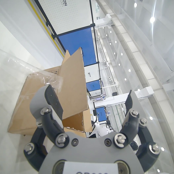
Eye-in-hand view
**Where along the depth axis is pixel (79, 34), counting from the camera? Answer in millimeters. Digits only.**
2167

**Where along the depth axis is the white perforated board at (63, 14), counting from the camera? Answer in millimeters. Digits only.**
1718

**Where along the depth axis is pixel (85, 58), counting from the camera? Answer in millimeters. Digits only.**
2925

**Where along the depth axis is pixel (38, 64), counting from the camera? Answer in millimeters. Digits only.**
449

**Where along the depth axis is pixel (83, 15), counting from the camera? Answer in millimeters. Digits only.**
1773

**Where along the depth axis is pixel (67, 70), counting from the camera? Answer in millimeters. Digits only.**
290

